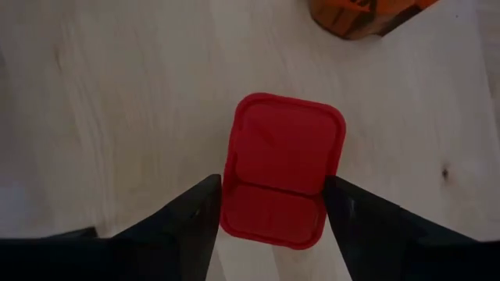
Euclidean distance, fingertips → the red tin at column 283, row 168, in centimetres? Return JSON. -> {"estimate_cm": 0.9}
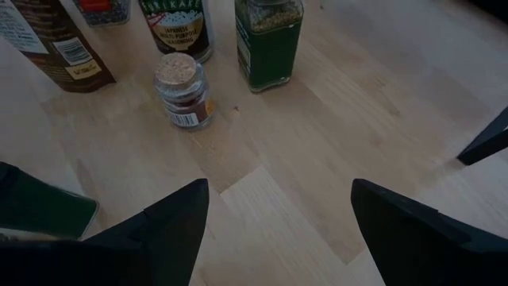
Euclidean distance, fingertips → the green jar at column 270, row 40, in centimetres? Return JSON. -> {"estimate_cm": 13.3}
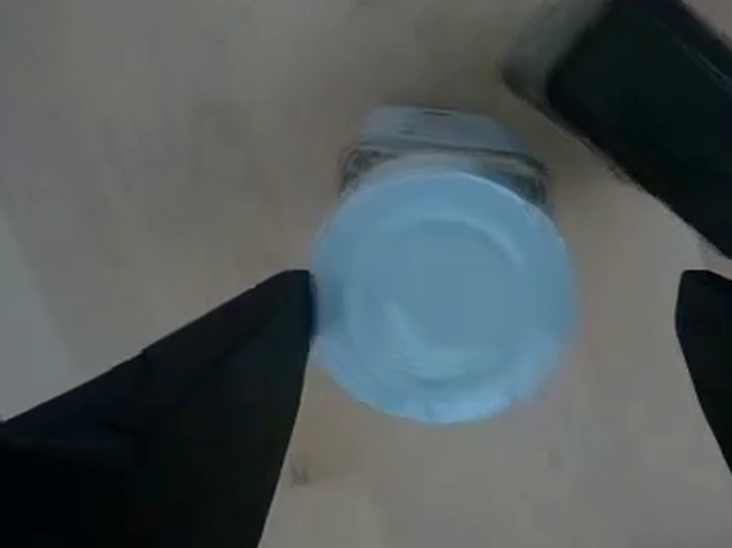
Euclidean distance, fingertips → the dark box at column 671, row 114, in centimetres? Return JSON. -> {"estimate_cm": 4.9}
